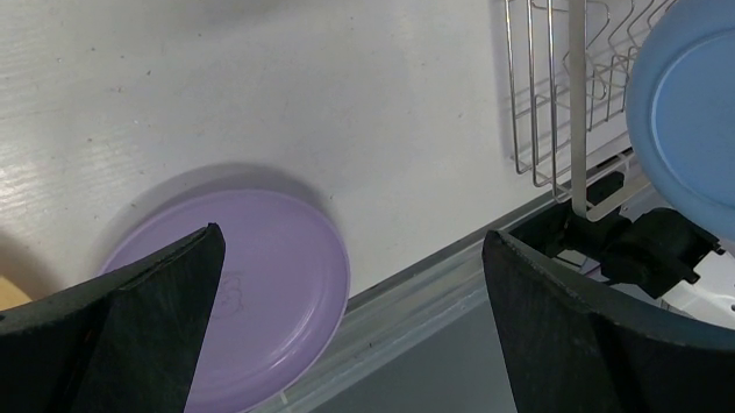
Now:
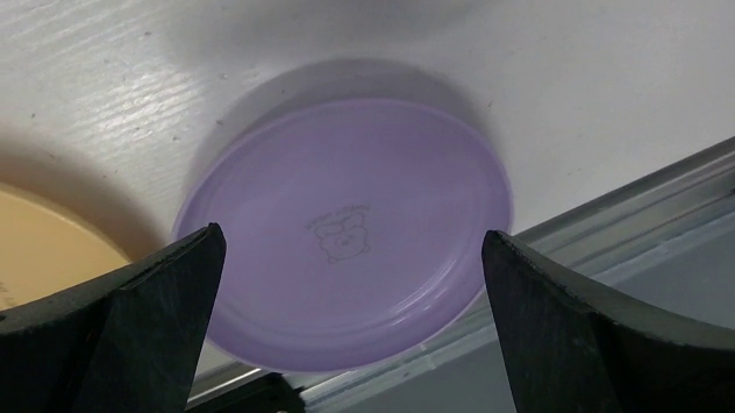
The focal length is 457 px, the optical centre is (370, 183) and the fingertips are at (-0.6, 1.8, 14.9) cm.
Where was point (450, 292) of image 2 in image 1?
[311, 337]
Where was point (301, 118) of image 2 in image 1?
[197, 203]
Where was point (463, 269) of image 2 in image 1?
[317, 320]
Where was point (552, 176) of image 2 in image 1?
[377, 249]
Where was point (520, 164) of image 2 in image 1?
[353, 240]
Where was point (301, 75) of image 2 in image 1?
[200, 172]
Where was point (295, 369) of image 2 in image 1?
out of view
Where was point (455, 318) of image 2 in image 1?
[311, 363]
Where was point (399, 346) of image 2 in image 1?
[276, 388]
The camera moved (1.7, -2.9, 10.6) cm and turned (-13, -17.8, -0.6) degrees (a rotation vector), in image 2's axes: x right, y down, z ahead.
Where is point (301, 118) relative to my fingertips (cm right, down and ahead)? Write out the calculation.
Same point in image 1: (197, 203)
Lens distortion: small
Corrected for the turn = (197, 203) rotated by (13, 17.8, 0.6) degrees = (346, 99)
Shift in x = 346 - 301 = 45 px
Pixels from centre = 346 - 370 = -24 px
Depth = (focal length * move right - pixels from centre * move ahead) / shift = (457 * 1.7 - (-24) * 10.6) / 45 = (776.9 - (-254.4)) / 45 = 1031.3 / 45 = 22.9 cm
Right of the camera = (x - centre x) * depth / focal length = (301 - 370) * 22.9 / 457 = -3.5 cm
Down from the camera = (y - centre y) * depth / focal length = (118 - 183) * 22.9 / 457 = -3.3 cm
From the fingertips = (right, down, depth) - fingertips = (-3.5, -3.3, 22.9) - (-0.6, 1.8, 14.9) = (-2.9, -5.1, 8.0) cm
Between the fingers? no
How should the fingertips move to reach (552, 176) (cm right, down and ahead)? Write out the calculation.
Same point in image 1: (377, 249)
Lens distortion: small
Corrected for the turn = (377, 249) rotated by (13, 17.8, 0.6) degrees = (524, 146)
Shift in y = 146 - 176 = -30 px
Pixels from centre = 146 - 183 = -37 px
Depth = (focal length * move down - pixels from centre * move ahead) / shift = (457 * (-2.9) - (-37) * 10.6) / (-30) = (-1325.3 - (-392.2)) / (-30) = -933.1 / (-30) = 31.1 cm
Right of the camera = (x - centre x) * depth / focal length = (552 - 370) * 31.1 / 457 = 12.4 cm
Down from the camera = (y - centre y) * depth / focal length = (176 - 183) * 31.1 / 457 = -0.5 cm
From the fingertips = (right, down, depth) - fingertips = (12.4, -0.5, 31.1) - (-0.6, 1.8, 14.9) = (13.0, -2.3, 16.2) cm
Between the fingers? no
